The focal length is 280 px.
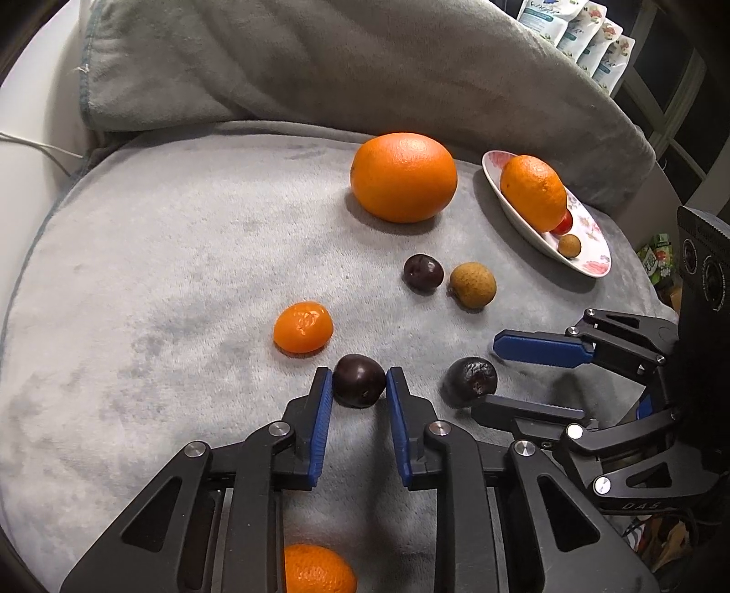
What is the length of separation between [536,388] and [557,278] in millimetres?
121

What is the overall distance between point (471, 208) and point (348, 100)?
153 mm

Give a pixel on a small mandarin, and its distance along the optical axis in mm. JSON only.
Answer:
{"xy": [303, 326], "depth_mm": 123}

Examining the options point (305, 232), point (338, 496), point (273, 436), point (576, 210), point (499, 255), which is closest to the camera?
point (273, 436)

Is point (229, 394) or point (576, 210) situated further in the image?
point (576, 210)

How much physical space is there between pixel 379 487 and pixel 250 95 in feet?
1.013

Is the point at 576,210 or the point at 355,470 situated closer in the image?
the point at 355,470

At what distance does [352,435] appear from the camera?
0.114m

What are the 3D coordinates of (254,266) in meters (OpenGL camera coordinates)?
(-0.059, 0.021, -0.149)

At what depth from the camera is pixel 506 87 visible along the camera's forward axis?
0.190 meters

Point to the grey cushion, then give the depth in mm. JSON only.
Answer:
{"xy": [159, 273], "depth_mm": 132}

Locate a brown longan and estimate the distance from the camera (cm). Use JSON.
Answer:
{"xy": [472, 284], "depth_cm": 15.5}

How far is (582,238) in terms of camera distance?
0.241 meters

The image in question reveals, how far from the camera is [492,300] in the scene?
0.575 feet

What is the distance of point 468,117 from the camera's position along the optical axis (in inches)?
8.97

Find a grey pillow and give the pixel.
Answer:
(342,59)

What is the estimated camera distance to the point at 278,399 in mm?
116

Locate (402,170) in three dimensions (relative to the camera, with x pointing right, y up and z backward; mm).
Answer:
(25, 77, -150)

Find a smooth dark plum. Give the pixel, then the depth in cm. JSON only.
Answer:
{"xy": [358, 383], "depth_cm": 11.2}

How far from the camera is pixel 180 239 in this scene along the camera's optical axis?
146 millimetres

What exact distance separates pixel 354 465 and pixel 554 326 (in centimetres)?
17.4

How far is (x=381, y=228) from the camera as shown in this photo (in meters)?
0.186
